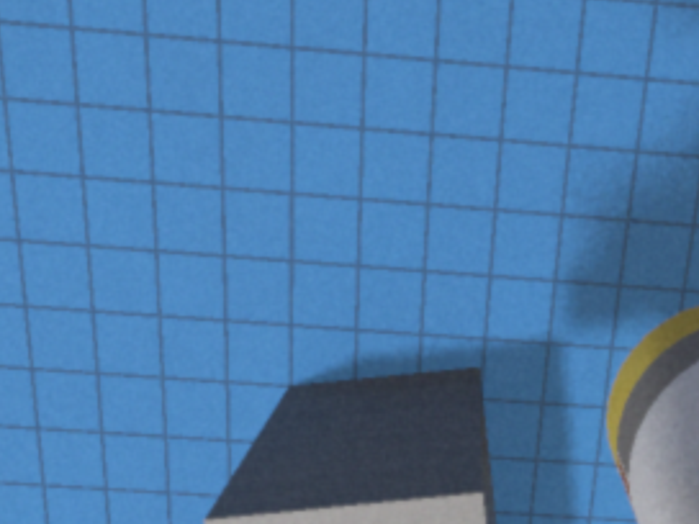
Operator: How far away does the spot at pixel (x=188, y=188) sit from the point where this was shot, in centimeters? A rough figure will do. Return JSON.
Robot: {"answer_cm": 19}
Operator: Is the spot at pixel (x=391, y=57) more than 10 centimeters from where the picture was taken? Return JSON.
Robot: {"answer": true}
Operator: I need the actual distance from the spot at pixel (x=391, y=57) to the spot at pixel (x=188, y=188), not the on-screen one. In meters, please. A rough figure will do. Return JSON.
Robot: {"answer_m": 0.05}
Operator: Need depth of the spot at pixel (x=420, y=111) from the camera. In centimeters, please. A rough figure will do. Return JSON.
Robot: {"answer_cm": 18}
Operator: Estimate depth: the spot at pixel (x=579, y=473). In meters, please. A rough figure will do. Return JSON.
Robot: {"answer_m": 0.19}
